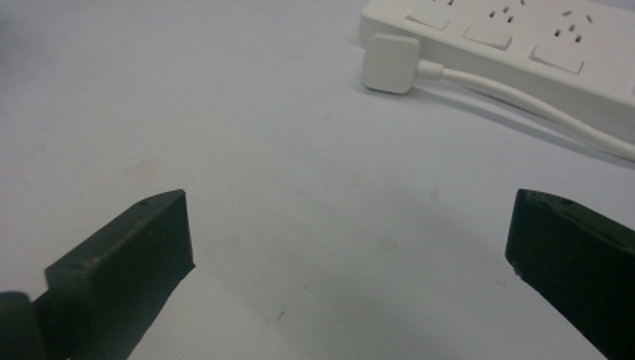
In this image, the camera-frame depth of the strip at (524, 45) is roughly 21.5 centimeters.
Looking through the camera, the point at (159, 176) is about 21.7 centimeters away.
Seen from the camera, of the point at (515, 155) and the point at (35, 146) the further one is the point at (35, 146).
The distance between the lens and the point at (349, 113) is 23.0 centimeters.
